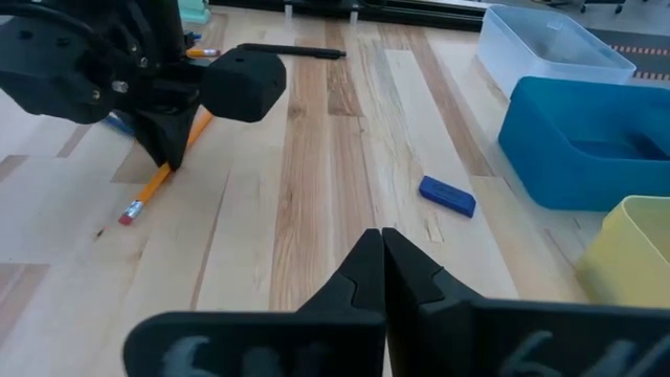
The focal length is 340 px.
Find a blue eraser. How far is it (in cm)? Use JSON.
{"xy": [436, 190], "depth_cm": 30.2}
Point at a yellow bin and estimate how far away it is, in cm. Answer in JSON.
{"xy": [622, 266], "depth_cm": 22.7}
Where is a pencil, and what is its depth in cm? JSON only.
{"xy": [142, 198], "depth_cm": 26.1}
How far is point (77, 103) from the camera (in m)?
0.18
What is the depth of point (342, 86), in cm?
41.9
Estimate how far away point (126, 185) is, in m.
0.27
